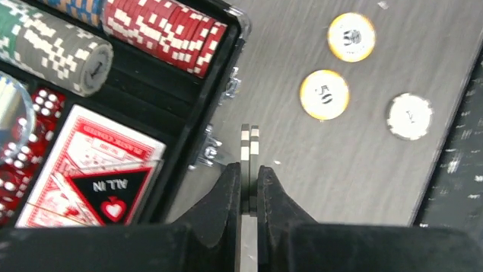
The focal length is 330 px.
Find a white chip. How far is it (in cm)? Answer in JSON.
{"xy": [411, 110], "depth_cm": 27.7}
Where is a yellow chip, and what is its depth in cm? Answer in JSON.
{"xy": [323, 88], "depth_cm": 26.5}
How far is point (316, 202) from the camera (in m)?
0.27
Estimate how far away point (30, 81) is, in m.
0.21
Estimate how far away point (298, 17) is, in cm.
26.5
